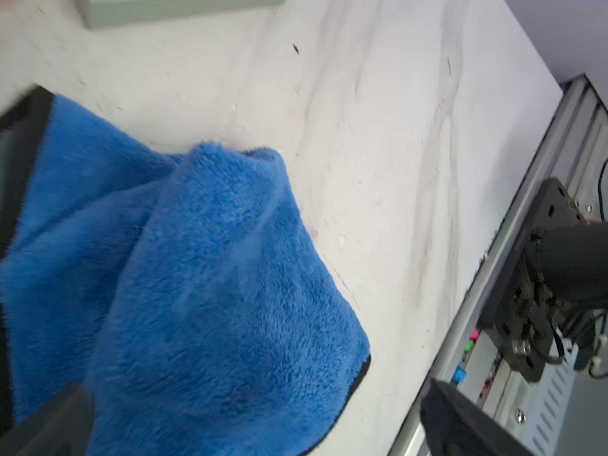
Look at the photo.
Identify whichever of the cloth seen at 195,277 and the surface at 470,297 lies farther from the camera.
the surface at 470,297
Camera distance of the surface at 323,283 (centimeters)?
16.7 centimeters
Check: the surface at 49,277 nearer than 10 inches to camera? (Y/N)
Y
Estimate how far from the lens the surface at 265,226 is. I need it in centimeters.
14.8 centimeters
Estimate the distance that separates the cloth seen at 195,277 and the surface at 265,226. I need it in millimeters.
37 millimeters
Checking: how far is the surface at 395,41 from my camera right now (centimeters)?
31.0 centimeters
